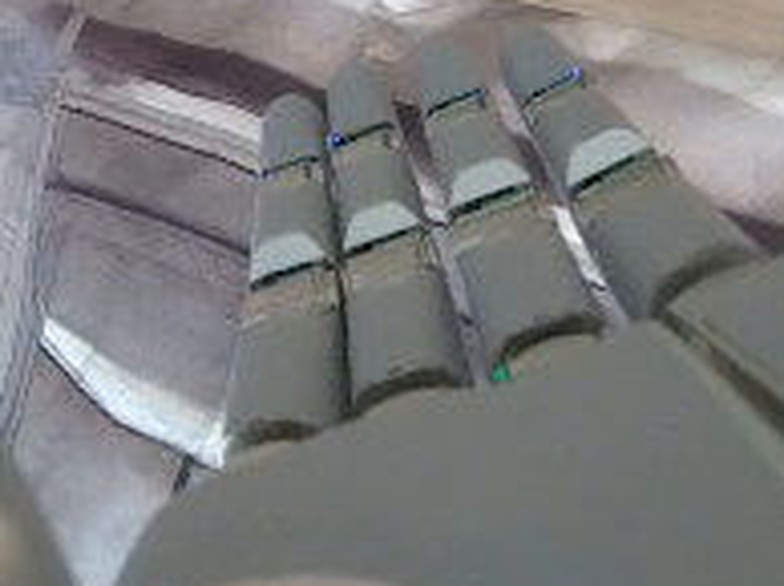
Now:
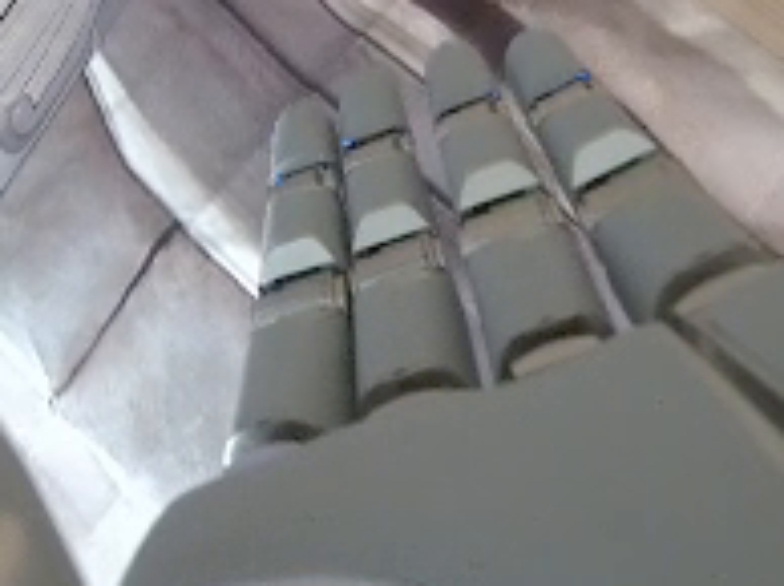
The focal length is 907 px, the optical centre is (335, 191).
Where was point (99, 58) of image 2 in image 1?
[51, 324]
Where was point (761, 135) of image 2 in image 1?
[722, 120]
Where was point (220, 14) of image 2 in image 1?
[157, 228]
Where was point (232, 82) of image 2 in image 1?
[193, 289]
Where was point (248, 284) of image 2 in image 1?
hidden
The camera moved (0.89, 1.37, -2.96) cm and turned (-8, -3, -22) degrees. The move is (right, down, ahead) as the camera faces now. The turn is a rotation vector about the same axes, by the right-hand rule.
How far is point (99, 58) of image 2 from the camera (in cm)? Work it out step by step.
Same point in image 1: (51, 324)
Lens distortion: small, but non-square pixels can throw off triangulation
Estimated depth ≈ 64.4 cm
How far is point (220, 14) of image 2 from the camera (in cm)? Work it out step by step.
Same point in image 1: (157, 228)
Lens distortion: small, but non-square pixels can throw off triangulation
Estimated depth ≈ 61.8 cm
